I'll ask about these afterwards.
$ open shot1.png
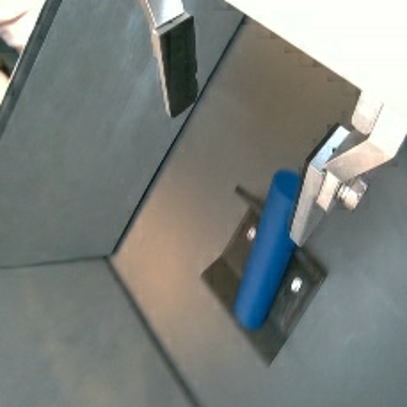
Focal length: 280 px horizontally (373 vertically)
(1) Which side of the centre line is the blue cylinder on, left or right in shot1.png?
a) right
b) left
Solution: a
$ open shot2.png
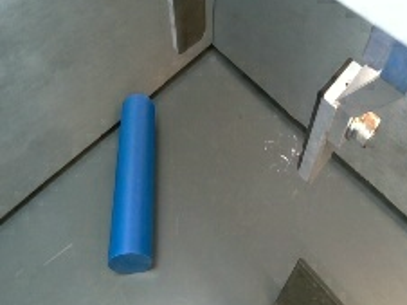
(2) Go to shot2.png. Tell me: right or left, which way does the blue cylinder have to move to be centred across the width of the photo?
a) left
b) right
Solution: b
